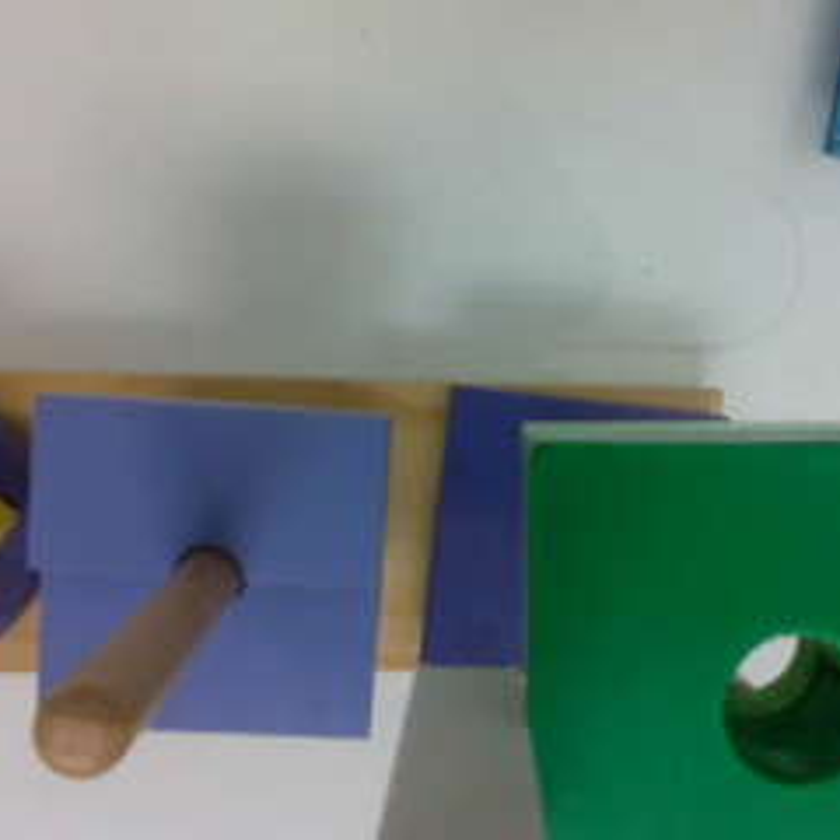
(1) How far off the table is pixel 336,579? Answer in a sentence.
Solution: Measured up from the table, pixel 336,579 is at 3.4 in.
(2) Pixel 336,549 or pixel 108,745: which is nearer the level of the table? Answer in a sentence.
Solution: Of pixel 336,549 and pixel 108,745, pixel 336,549 is lower.
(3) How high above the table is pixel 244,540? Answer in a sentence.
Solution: Pixel 244,540 is 3.5 in above the table.
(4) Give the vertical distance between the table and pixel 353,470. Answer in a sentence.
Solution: Measured up from the table, pixel 353,470 is at 3.4 in.
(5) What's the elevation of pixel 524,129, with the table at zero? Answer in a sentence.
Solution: Pixel 524,129 is 0.0 in above the table.
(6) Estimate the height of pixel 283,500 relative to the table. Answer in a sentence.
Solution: Pixel 283,500 is 3.4 in above the table.
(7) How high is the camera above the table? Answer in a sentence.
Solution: The lens's height over the table is 13.0 in.
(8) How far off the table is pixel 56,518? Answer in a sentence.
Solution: Measured up from the table, pixel 56,518 is at 3.5 in.
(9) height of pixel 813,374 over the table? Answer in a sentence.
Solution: Pixel 813,374 is 0.0 in above the table.
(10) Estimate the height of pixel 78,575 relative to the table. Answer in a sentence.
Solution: Pixel 78,575 is 3.4 in above the table.
